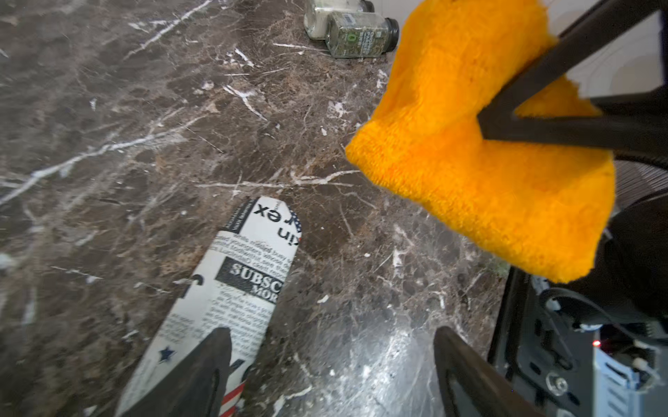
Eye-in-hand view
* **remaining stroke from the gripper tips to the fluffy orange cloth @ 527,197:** 4 cm
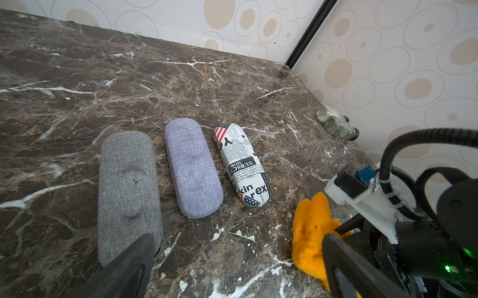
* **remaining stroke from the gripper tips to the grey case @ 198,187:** 12 cm
